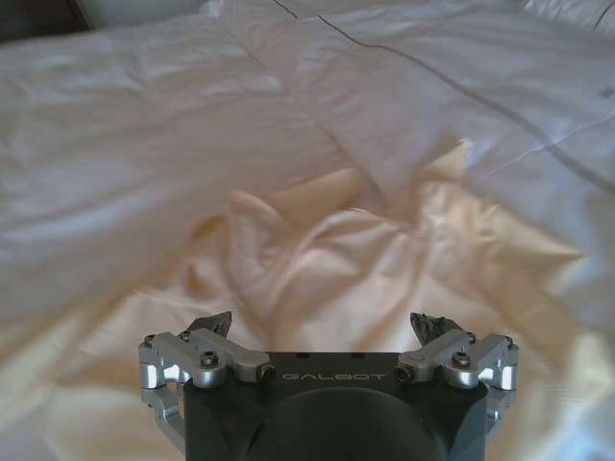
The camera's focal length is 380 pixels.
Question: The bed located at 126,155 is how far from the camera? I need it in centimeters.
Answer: 63.3

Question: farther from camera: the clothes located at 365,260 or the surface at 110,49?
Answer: surface at 110,49

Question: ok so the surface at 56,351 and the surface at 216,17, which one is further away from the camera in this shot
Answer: surface at 216,17

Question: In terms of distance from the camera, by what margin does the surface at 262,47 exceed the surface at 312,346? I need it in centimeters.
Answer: 58.1

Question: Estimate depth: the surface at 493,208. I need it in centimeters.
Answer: 40.7

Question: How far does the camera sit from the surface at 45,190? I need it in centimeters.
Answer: 59.1

